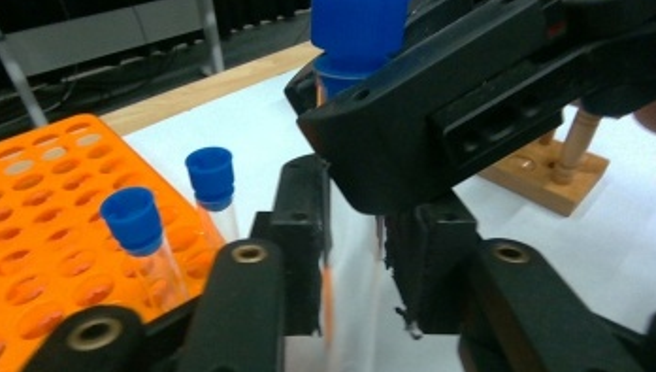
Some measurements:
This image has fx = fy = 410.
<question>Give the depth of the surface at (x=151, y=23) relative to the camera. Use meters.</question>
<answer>Approx. 1.609 m.</answer>
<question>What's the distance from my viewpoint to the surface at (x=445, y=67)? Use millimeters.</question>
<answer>Approx. 58 mm.</answer>
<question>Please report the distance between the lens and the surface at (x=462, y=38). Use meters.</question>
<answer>Approx. 0.064 m.</answer>
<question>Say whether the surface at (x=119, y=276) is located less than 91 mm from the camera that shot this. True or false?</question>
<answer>False.</answer>
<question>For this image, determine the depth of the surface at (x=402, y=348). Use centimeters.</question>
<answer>Approx. 21.4 cm.</answer>
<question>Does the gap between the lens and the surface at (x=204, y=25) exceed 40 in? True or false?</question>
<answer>True.</answer>
